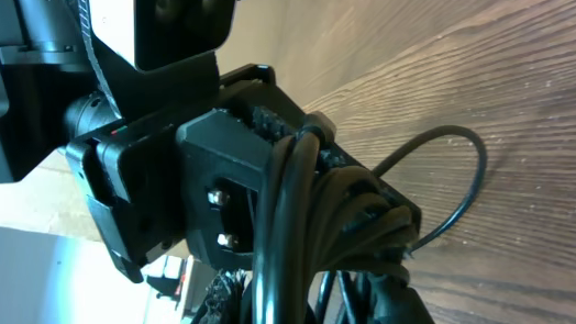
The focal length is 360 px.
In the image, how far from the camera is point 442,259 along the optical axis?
0.245m

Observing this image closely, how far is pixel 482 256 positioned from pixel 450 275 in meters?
0.028

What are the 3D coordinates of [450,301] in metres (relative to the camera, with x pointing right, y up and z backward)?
(0.102, -0.088, -0.232)

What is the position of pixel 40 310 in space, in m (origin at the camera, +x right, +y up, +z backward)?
(-2.251, -1.349, -3.077)

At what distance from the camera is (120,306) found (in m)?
3.237

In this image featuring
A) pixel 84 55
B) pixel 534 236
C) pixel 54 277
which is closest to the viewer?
pixel 84 55

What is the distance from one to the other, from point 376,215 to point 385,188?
0.035 ft

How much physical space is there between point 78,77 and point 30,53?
0.025m

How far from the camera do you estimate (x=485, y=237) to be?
217 millimetres

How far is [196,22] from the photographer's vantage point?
114mm

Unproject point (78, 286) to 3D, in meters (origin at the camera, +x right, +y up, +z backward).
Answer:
(-1.928, -1.144, -3.149)

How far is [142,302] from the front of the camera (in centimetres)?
328.5

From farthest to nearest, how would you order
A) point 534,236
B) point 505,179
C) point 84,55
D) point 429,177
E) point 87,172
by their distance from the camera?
1. point 429,177
2. point 505,179
3. point 534,236
4. point 84,55
5. point 87,172

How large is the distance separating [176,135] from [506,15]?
23.2cm

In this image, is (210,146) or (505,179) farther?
(505,179)

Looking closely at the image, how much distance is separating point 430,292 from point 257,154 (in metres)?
0.195

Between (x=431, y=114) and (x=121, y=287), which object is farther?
(x=121, y=287)

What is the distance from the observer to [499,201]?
214 millimetres

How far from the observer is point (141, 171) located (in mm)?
113

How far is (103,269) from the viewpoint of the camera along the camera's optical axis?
3201 millimetres

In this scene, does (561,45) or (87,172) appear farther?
(561,45)

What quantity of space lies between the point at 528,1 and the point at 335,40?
0.335 metres

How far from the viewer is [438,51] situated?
0.299 meters
